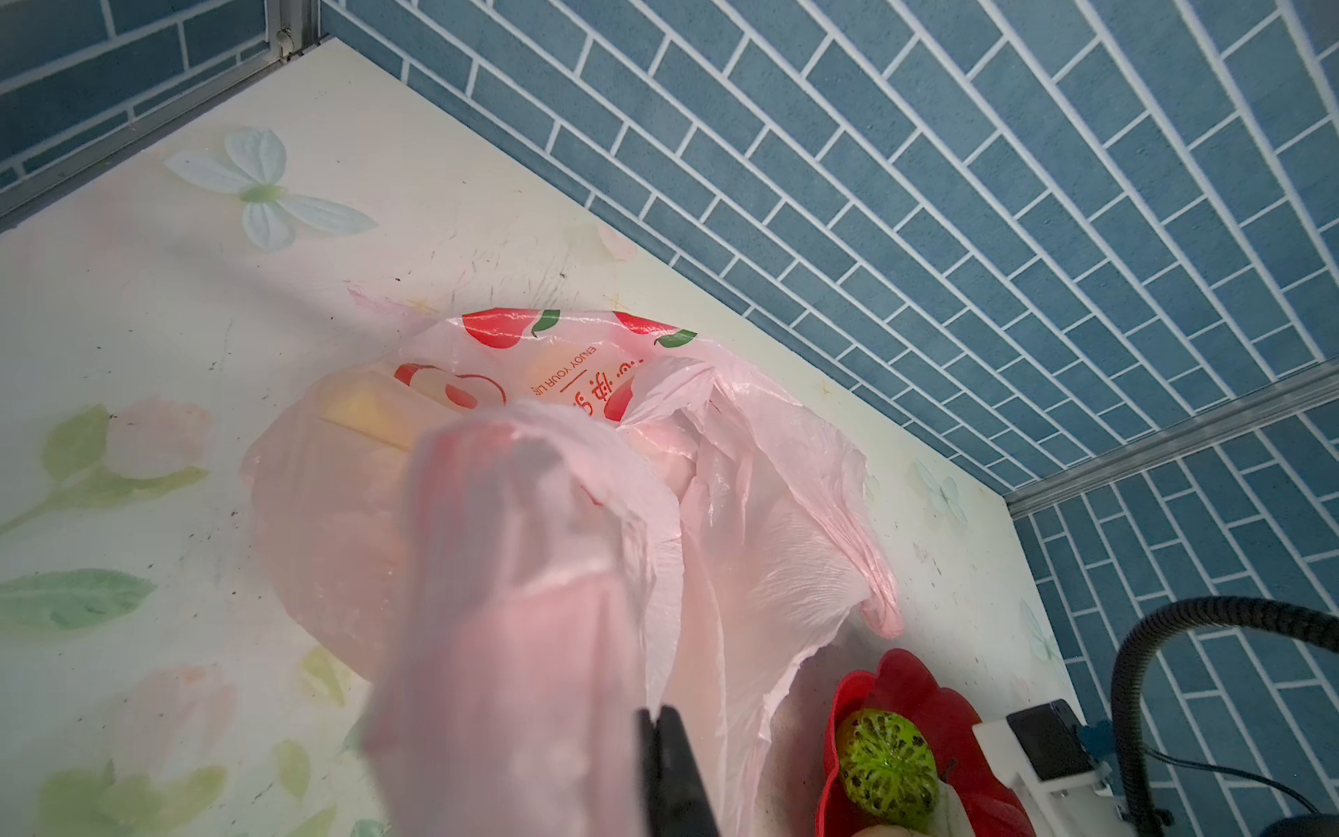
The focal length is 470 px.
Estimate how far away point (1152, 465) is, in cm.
76.1
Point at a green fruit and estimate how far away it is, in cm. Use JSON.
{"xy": [890, 780], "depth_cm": 31.7}
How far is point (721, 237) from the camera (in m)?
0.589
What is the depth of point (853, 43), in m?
0.434
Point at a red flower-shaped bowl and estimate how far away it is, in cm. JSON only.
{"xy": [904, 690], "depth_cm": 40.1}
